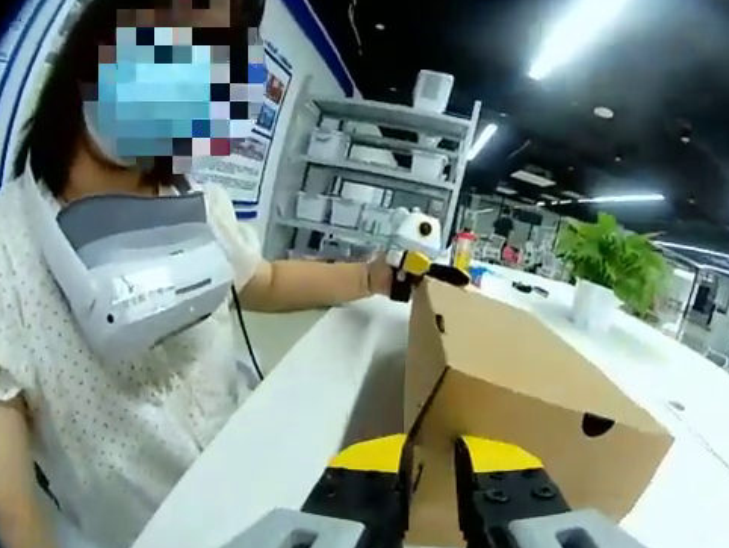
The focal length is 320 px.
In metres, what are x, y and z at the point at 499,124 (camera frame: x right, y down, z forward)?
(1.743, -2.069, 3.718)

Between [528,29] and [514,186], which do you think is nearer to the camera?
[528,29]

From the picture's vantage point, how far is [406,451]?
3.64 inches

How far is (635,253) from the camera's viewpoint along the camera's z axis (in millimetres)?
589

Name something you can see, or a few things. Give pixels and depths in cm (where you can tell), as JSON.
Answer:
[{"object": "potted plant", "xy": [611, 265], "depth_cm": 62.5}, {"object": "box", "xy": [533, 379]}]

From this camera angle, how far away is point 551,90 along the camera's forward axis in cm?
242.9

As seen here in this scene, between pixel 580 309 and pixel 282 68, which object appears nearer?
pixel 580 309

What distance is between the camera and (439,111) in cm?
242.4

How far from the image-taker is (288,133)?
239.9 centimetres

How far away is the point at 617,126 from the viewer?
2363 millimetres

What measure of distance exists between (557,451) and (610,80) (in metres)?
3.17

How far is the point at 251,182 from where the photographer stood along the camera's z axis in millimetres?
2117

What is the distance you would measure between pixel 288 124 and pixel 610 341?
2.54m

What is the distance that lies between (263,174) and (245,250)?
197.2 centimetres

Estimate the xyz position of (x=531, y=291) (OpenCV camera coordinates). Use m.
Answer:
(0.647, 0.063, 1.121)

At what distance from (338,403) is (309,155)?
267.0cm

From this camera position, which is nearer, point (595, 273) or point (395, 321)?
point (395, 321)

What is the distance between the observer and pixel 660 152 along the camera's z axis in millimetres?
2256
